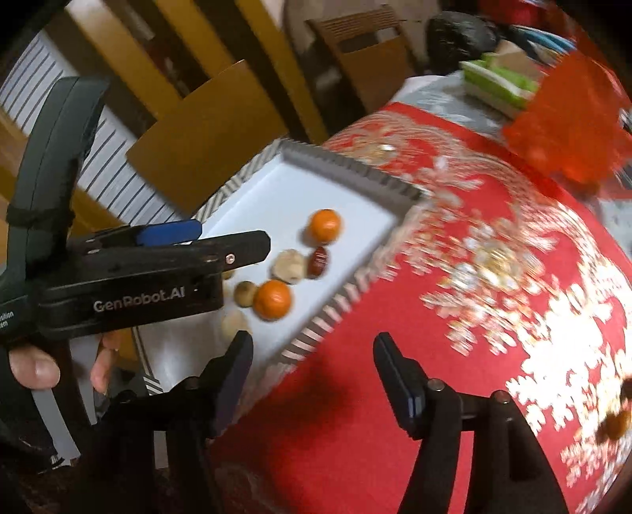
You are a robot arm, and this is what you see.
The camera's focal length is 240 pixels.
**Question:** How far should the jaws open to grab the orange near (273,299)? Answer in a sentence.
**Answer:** The true width of the orange near (273,299) is 3.2 centimetres.

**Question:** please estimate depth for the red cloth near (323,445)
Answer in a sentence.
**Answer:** The red cloth near (323,445) is at a depth of 15.8 centimetres.

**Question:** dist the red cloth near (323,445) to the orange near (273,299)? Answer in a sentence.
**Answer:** The real-world distance between the red cloth near (323,445) and the orange near (273,299) is approximately 12.9 centimetres.

